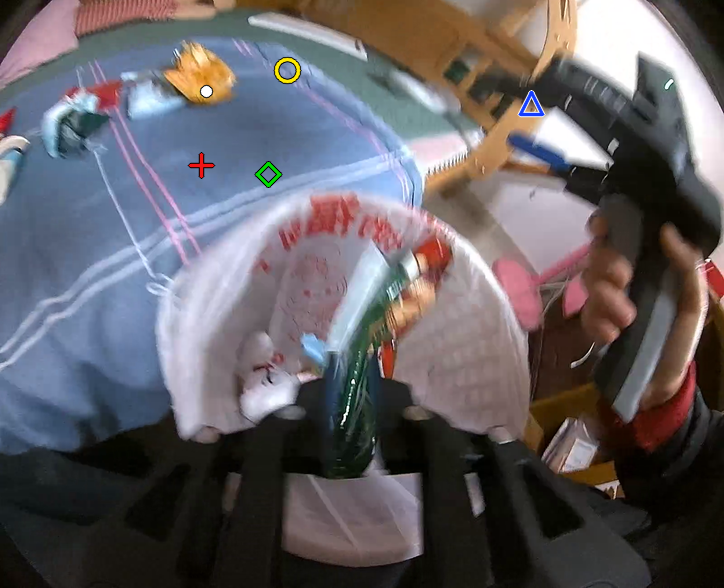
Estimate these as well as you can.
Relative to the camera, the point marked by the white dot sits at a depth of 0.254 m.
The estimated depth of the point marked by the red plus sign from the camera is 0.226 m.
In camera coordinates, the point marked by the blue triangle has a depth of 0.111 m.
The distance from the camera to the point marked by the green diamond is 0.260 m.
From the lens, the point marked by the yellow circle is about 0.426 m away.
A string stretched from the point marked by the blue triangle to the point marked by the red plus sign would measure 0.280 m.
